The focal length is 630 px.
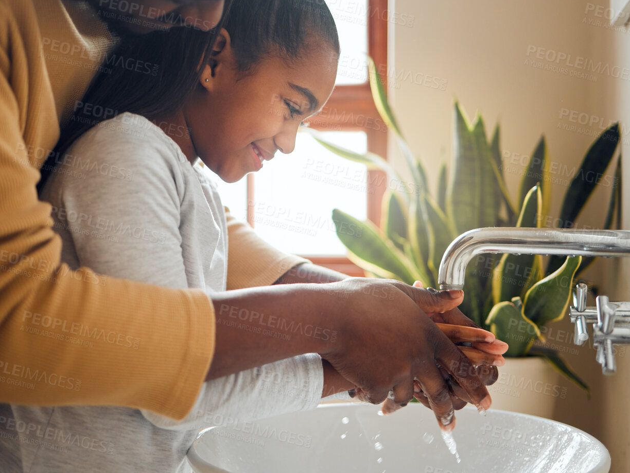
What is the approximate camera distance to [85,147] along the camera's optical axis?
1.72ft

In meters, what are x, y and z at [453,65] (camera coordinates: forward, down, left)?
(1.40, -0.38, -0.31)

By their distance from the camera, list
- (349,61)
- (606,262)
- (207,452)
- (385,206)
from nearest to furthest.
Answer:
(207,452) → (606,262) → (385,206) → (349,61)

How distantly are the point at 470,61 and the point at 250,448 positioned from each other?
3.29 feet

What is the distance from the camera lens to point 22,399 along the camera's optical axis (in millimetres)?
410

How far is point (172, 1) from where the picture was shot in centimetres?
52

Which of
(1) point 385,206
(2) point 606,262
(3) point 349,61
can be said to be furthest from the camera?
(3) point 349,61

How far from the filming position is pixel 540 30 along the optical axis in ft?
4.47

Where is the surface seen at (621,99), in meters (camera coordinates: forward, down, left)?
(0.96, -0.21, -0.47)

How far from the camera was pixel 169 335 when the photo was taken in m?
0.42

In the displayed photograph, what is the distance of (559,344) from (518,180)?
1.14ft

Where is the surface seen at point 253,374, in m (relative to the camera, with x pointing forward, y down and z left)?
(0.51, 0.11, 0.05)

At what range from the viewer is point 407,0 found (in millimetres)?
1422

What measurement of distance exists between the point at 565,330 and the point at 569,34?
24.7 inches

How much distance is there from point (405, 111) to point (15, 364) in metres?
1.16

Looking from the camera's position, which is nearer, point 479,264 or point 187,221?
point 187,221

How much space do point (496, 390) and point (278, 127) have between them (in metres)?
0.61

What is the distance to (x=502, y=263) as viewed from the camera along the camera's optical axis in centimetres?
109

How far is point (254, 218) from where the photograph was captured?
1.66 meters

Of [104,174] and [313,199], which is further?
[313,199]

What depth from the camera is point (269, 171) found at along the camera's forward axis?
5.45 ft

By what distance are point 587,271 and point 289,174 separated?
0.77 metres

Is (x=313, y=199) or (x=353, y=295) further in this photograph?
(x=313, y=199)
